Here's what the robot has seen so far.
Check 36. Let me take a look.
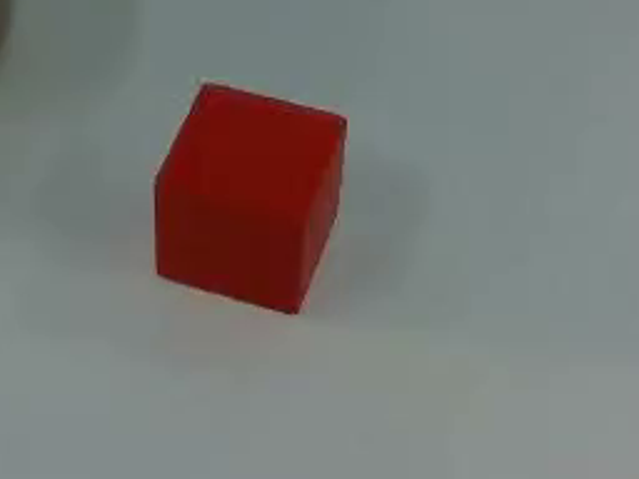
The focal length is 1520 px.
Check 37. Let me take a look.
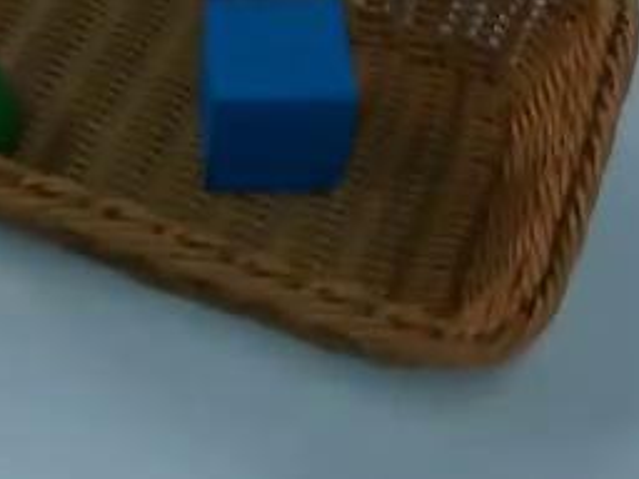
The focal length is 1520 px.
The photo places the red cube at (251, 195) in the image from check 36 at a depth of 45.9 cm.
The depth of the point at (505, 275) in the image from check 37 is 49.7 cm.
